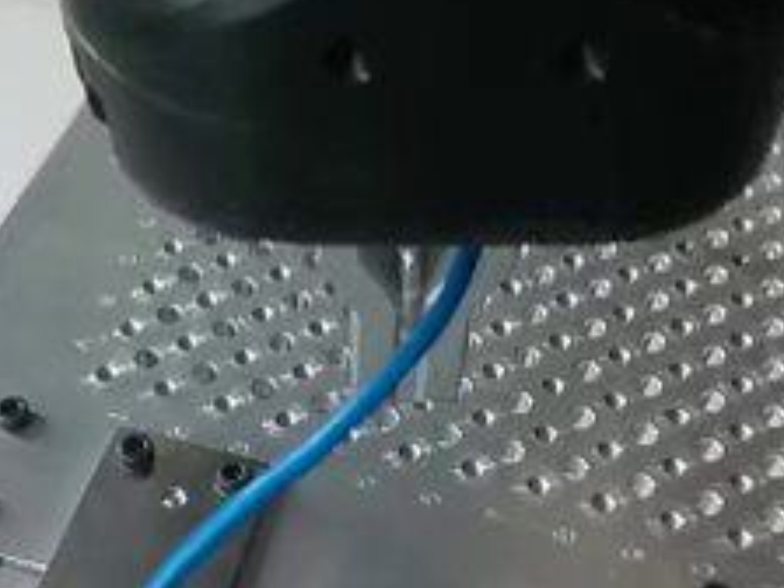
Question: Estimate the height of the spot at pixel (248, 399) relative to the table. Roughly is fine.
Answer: 0 centimeters.

